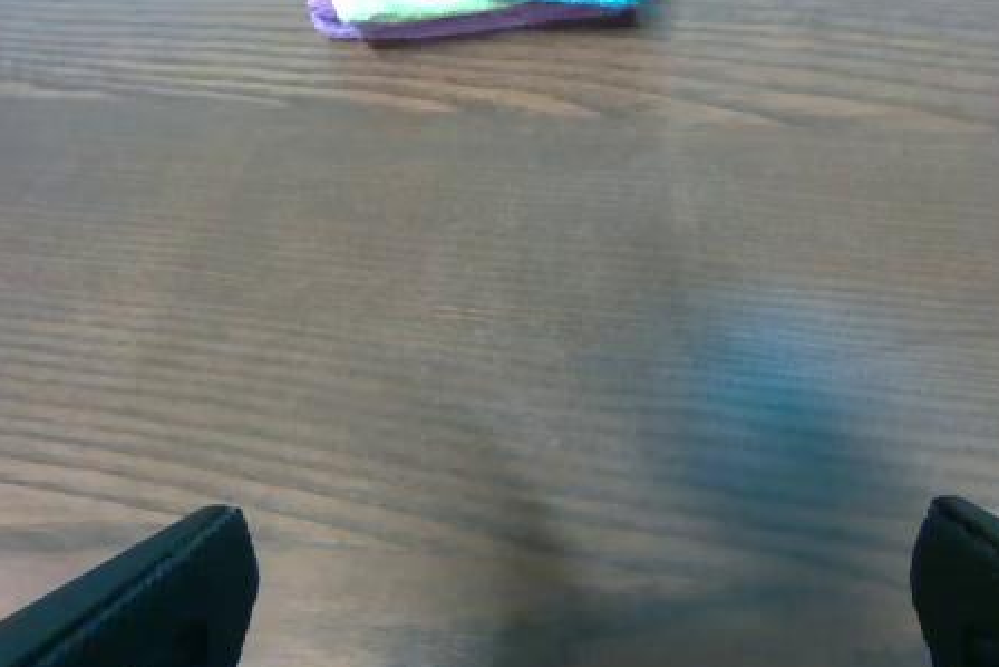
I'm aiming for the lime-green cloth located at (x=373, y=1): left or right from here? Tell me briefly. Left, as far as I can tell.
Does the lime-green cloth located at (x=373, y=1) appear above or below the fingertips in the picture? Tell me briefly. In the picture, the lime-green cloth located at (x=373, y=1) is above the fingertips.
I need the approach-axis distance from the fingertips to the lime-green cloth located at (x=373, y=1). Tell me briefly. It's 24.4 centimeters.
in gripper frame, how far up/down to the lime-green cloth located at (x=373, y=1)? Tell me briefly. The gripper should go 4.6 centimeters up.
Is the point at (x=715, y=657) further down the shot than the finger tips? Yes.
